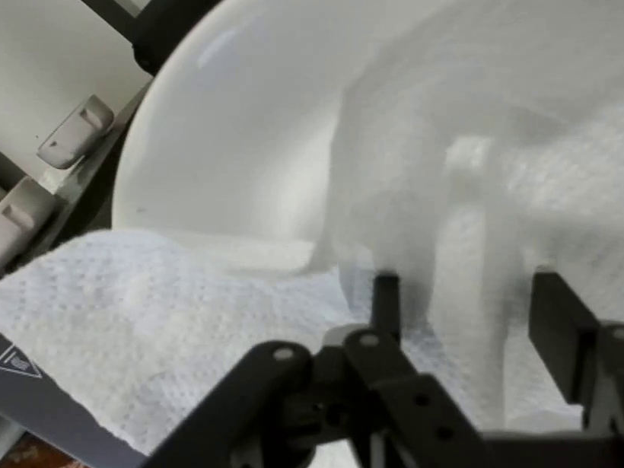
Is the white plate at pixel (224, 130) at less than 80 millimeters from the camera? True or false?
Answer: false
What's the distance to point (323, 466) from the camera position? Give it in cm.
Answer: 15.9 centimeters
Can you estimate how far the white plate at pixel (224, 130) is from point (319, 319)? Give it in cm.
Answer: 5.8 centimeters
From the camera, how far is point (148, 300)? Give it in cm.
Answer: 15.1 centimeters
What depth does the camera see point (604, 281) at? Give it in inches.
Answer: 6.0 inches
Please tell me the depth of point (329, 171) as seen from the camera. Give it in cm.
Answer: 15.8 centimeters
